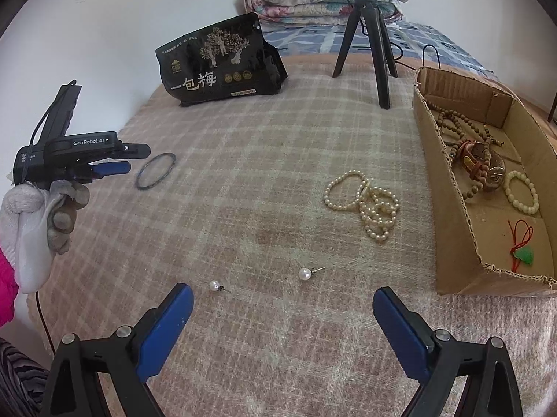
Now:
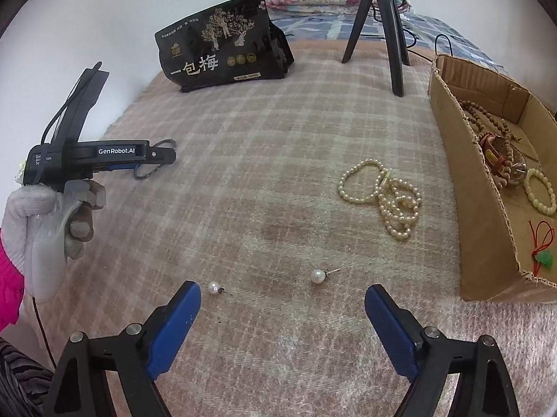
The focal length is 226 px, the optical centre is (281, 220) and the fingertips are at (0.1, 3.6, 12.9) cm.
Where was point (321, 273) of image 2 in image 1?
[308, 272]
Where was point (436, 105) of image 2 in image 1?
[417, 116]
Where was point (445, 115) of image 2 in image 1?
[424, 126]
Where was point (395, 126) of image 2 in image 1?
[379, 138]
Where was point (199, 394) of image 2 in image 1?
[201, 381]
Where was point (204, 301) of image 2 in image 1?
[204, 299]
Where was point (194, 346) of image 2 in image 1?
[197, 338]
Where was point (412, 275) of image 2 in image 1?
[390, 272]
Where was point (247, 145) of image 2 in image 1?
[243, 159]
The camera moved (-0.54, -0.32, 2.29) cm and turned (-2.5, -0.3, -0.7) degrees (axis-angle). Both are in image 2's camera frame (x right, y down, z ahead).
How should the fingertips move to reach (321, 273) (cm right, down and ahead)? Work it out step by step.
Match in image 1: (308, 272)
Lens distortion: small
Without the rotation = (308, 272) rotated by (2.5, 0.3, 0.7) degrees = (308, 262)
Disparity in x = 308 − 321 = -13 px
Pixels from centre = 308 − 281 = 27 px
Depth = (focal length × move right − pixels from centre × move ahead) / disparity = (226 × (-0.54) − 27 × 2.29) / (-13) = (-122.04 − 61.83) / (-13) = -183.87 / (-13) = 14.1 cm
Right of the camera = (x − centre x) × depth / focal length = (321 − 281) × 14.1 / 226 = 2.5 cm
Down from the camera = (y − centre y) × depth / focal length = (273 − 220) × 14.1 / 226 = 3.3 cm
Offset = (right, down, depth) − fingertips = (2.5, 3.3, 14.1) − (0.1, 3.6, 12.9) = (2.4, -0.3, 1.2) cm
Between the fingers? maybe
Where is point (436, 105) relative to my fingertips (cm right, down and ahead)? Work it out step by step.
Match in image 1: (417, 116)
Lens distortion: too large to triangulate
Depth ≈ 16.8 cm
Right of the camera ≈ 16.0 cm
Down from the camera ≈ -11.9 cm
Offset = (right, down, depth) − fingertips = (16.0, -11.9, 16.8) − (0.1, 3.6, 12.9) = (15.9, -15.5, 3.9) cm
Between the fingers? no
